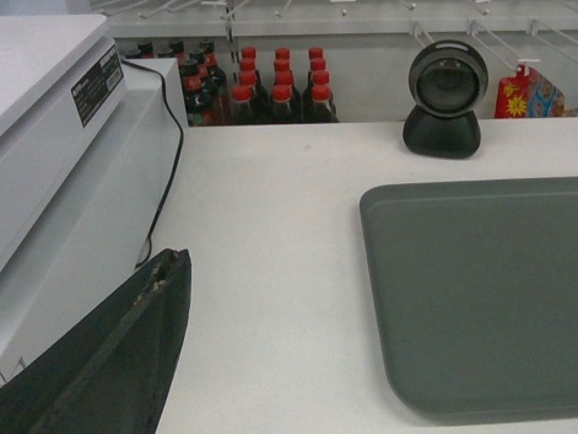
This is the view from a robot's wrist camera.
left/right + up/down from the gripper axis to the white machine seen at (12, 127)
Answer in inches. left 7.8 / down 2.6
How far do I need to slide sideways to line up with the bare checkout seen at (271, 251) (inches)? left 2.8
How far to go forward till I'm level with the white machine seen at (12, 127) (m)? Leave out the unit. 0.183
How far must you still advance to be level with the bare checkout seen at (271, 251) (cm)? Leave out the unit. 27.7
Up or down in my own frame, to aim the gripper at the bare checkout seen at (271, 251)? down
